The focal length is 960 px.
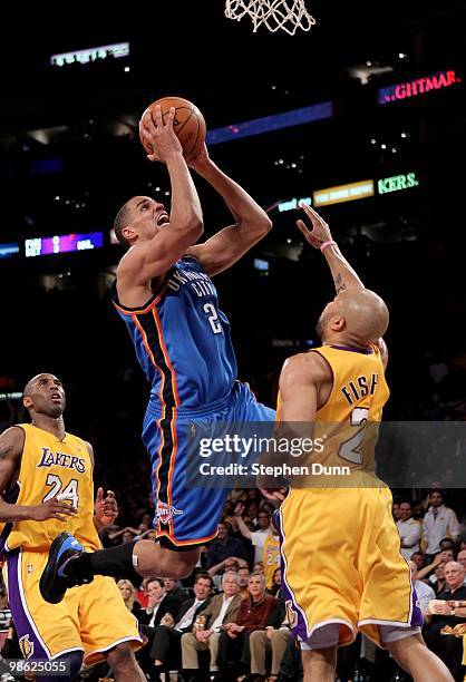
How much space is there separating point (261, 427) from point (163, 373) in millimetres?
545

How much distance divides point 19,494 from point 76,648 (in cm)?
99

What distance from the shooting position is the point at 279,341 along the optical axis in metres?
20.5

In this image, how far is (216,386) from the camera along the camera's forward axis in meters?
4.64

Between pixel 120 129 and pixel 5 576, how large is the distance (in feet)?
82.1

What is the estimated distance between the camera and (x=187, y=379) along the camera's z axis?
15.1 ft

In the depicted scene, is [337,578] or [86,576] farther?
[86,576]

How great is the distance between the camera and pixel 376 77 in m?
23.5

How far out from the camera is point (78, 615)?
5430 mm

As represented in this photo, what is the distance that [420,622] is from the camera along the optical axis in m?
3.83

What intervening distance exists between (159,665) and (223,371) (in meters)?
5.62

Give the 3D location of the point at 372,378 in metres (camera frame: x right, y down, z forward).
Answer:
(0.59, 0.16, 4.02)

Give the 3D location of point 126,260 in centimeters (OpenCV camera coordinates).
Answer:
(-51, -39, 463)

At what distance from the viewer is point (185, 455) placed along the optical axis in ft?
15.0

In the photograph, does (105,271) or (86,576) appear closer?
(86,576)

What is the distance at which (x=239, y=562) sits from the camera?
33.1 feet

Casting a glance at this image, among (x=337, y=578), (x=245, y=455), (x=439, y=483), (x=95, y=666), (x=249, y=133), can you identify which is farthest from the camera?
(x=249, y=133)

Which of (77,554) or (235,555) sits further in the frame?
(235,555)

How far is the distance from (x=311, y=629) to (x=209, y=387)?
137cm

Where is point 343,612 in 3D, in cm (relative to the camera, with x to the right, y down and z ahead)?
(43, 105, 369)

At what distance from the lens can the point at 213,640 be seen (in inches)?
359

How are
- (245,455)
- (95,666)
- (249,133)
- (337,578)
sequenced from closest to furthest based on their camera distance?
(337,578) < (245,455) < (95,666) < (249,133)

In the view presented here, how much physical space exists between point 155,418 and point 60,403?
155cm
